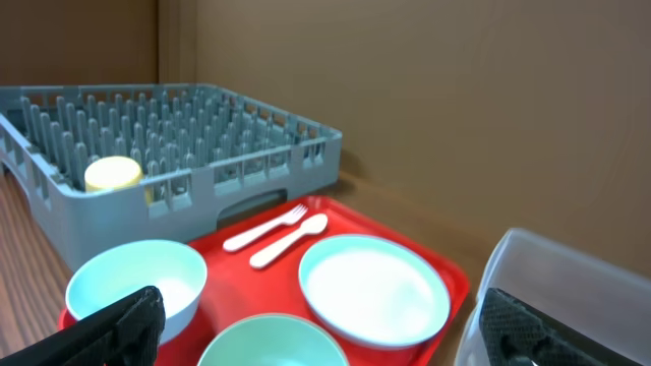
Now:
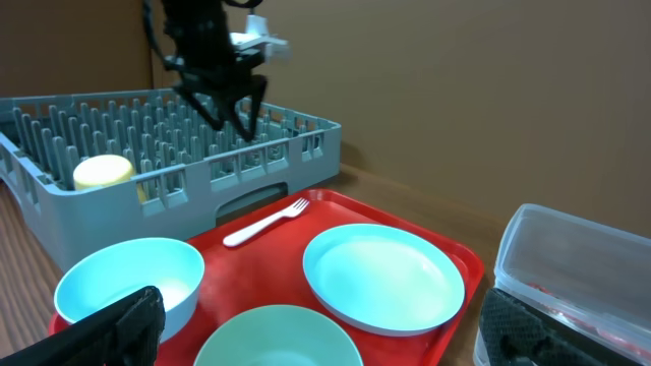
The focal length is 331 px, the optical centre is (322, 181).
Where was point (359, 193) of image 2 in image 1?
[356, 202]
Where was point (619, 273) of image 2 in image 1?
[594, 301]
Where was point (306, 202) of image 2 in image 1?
[304, 210]
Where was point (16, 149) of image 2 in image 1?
[28, 144]
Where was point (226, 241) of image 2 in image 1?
[226, 245]
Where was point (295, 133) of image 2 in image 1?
[297, 139]
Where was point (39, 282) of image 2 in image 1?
[46, 275]
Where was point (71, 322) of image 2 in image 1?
[77, 319]
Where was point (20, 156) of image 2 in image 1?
[32, 152]
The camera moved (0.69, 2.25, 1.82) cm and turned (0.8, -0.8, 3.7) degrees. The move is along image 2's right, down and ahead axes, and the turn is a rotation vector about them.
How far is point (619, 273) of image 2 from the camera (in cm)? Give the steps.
Match in image 1: (594, 301)
Lens distortion: small
Without the rotation = (594, 301) rotated by (-0.8, 0.8, -3.7) degrees = (611, 289)
Disparity in y = 289 - 273 = 16 px
Pixels from centre = 289 - 181 = 108 px
Depth = (focal length × move down - pixels from centre × move ahead) / disparity = (331 × 2.25 - 108 × 1.82) / 16 = (744.75 - 196.56) / 16 = 548.19 / 16 = 34.3 cm
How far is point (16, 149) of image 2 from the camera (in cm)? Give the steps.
Match in image 1: (28, 144)
Lens distortion: small
Without the rotation = (28, 144) rotated by (-0.8, 0.8, -3.7) degrees = (35, 168)
Disparity in x = 35 - 16 = 19 px
Pixels from centre = 35 - 322 = -287 px
Depth = (focal length × move right - pixels from centre × move ahead) / disparity = (331 × 0.69 - (-287) × 1.82) / 19 = (228.39 - (-522.34)) / 19 = 750.73 / 19 = 39.5 cm
